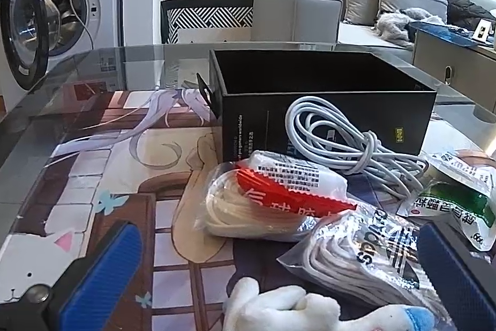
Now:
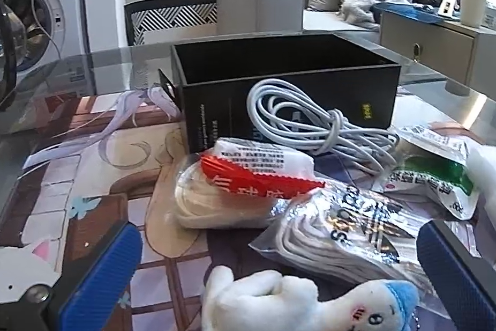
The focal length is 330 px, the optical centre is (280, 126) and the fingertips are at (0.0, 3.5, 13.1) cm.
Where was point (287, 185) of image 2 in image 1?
[319, 204]
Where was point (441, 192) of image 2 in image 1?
[463, 222]
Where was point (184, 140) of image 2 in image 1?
[217, 147]
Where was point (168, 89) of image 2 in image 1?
[205, 94]
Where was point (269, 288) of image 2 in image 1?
[293, 303]
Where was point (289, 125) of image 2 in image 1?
[324, 143]
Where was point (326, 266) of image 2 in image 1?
[350, 286]
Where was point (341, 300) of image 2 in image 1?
[361, 321]
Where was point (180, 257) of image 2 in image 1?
[205, 263]
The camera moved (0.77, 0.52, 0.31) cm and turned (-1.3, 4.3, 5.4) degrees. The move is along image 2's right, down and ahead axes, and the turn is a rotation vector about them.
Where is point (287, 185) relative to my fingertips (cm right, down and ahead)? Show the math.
In image 1: (319, 204)
Lens distortion: too large to triangulate
Depth by eye ≈ 16.2 cm
Right of the camera = (x − centre x) × depth ÷ focal length = (287 − 280) × 16.2 ÷ 330 = 0.3 cm
Down from the camera = (y − centre y) × depth ÷ focal length = (185 − 126) × 16.2 ÷ 330 = 2.9 cm
From the fingertips = (right, down, depth) − fingertips = (0.3, 2.9, 16.2) − (0.0, 3.5, 13.1) = (0.3, -0.6, 3.1) cm
Between the fingers? no
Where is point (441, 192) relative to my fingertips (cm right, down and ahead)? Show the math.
In image 1: (463, 222)
Lens distortion: too large to triangulate
Depth by eye ≈ 20.6 cm
Right of the camera ≈ 11.2 cm
Down from the camera ≈ 4.6 cm
From the fingertips = (right, down, depth) − fingertips = (11.2, 4.6, 20.6) − (0.0, 3.5, 13.1) = (11.2, 1.1, 7.5) cm
Between the fingers? no
